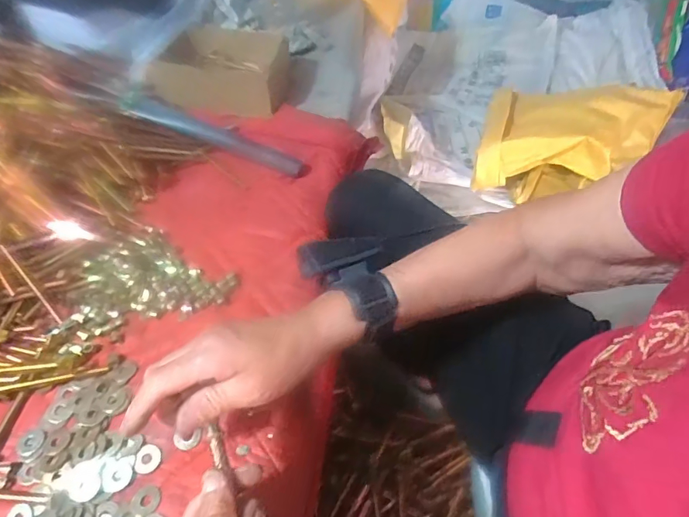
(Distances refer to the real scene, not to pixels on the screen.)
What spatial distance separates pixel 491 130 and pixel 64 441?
1174 mm

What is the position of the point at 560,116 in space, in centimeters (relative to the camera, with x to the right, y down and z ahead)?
(58.5, -38.4, 122.0)

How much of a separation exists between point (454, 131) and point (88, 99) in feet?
3.358

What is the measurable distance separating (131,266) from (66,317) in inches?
3.10

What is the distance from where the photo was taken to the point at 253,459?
14.50 inches

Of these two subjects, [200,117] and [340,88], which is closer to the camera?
[200,117]

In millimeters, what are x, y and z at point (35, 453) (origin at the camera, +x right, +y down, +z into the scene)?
(-256, 162, 374)

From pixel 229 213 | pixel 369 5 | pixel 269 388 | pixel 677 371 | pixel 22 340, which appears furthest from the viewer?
pixel 369 5

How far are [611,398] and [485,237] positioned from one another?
0.484ft

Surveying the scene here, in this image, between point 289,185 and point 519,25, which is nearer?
point 289,185

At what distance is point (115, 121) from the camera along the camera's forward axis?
557 mm

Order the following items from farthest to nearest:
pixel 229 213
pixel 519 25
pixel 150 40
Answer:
pixel 519 25
pixel 150 40
pixel 229 213

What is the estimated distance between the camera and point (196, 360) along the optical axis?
0.988 feet

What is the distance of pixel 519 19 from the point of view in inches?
54.09

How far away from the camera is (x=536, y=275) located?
37.8 centimetres

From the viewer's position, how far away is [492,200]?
3.962 feet

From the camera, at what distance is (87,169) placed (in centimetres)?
54.5

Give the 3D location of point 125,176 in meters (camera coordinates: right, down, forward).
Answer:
(-0.271, -0.102, 0.559)

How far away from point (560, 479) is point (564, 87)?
4.883ft

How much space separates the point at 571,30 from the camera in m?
1.357

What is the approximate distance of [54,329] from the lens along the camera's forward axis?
0.440m

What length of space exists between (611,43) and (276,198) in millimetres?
1365
